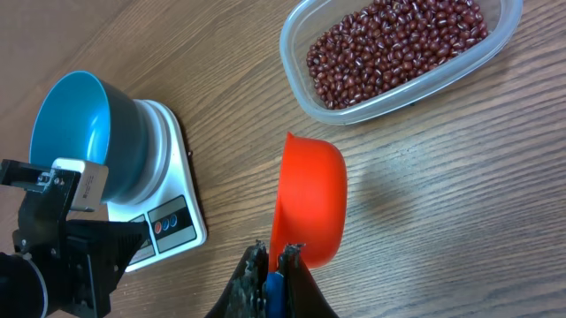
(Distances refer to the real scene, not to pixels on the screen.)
[request] Distance, point column 265, row 277 to point column 355, row 71?
[reply] 20.6 cm
[request] Using depth, how far is point column 444, row 161 from point column 339, row 113?
[reply] 10.6 cm
[request] Give an estimate of the distance between point column 285, row 273 and point column 55, row 36.
[reply] 65.8 cm
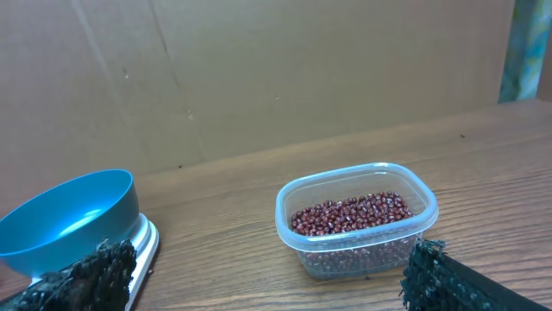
[request] Distance, point column 86, row 199 to point column 438, row 113?
[reply] 69.1 cm
[request] Using depth, how far is point column 146, row 187 from point column 131, row 295?
[reply] 31.8 cm
[request] Give an estimate of the distance between point column 246, row 26 and point column 267, row 131.
[reply] 21.6 cm
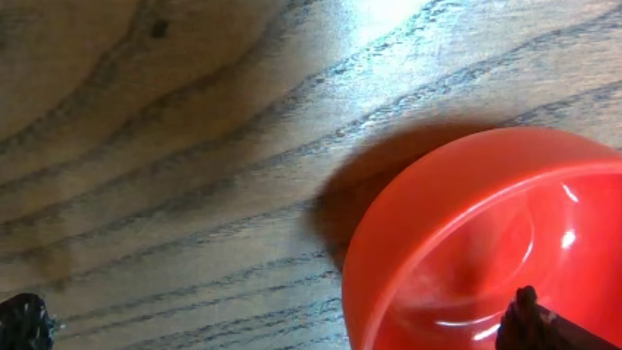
[request] Distance, point column 28, row 110 to point column 453, row 210?
[reply] 8.1 cm
[request] Using depth, how far is point column 396, row 250 from point column 583, row 295?
[reply] 5.5 cm
[request] Give an estimate of the distance between point column 139, row 165 and point column 599, row 95.
[reply] 9.6 cm
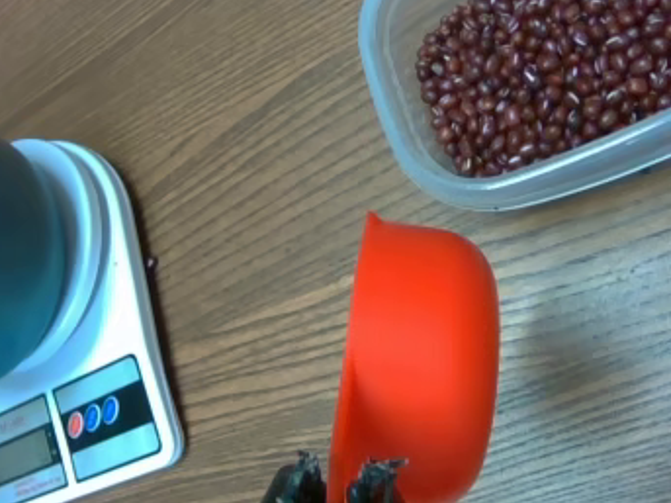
[request] Distance, point column 227, row 24 to point column 178, row 478?
[reply] 26.4 cm
[request] Using depth, how far is point column 106, row 220 from point column 550, row 353?
[reply] 25.3 cm
[request] Give an estimate of the distance between point column 192, row 85 and point column 525, row 333.
[reply] 24.8 cm
